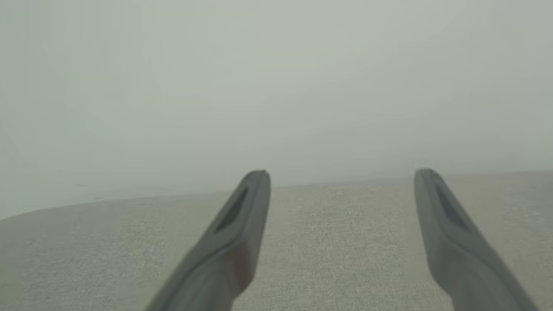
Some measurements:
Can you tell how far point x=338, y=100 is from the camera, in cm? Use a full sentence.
Point x=338, y=100 has a depth from the camera of 66.2 cm.

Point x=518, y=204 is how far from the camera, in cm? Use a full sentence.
In camera coordinates, point x=518, y=204 has a depth of 40.3 cm.

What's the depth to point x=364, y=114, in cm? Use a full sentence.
The camera is separated from point x=364, y=114 by 67.0 cm.

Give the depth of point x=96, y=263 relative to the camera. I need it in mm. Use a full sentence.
The z-distance from the camera to point x=96, y=263 is 394 mm.

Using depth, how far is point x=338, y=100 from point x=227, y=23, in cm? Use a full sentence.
Point x=338, y=100 and point x=227, y=23 are 22.3 cm apart.

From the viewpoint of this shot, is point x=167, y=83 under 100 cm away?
yes

